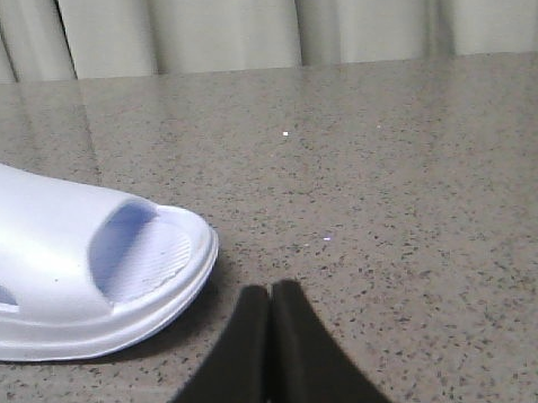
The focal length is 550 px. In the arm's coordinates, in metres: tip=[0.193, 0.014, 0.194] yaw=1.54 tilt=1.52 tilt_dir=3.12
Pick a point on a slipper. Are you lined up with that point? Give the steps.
Slipper: pixel (33, 268)
Spot straight below the gripper: below the picture
Error right in the picture ≈ -0.099 m
Error up in the picture ≈ 0.095 m
Picture right, in the arm's axes = (cos(yaw), sin(yaw)) = (cos(1.54), sin(1.54)) = (0.031, 1.000)
Picture up, in the arm's axes = (-sin(yaw), cos(yaw)) = (-1.000, 0.031)
Move = error right · picture right + error up · picture up = -0.099 · (0.031, 1.000) + 0.095 · (-1.000, 0.031) = (-0.098, -0.096) m
Target = tip + move = (0.193, 0.014) + (-0.098, -0.096) = (0.095, -0.082) m
Length of the move = √((-0.098)² + (-0.096)²) = 0.137 m
Lined up (within 0.02 m)? 0.137 ≥ 0.02, so no
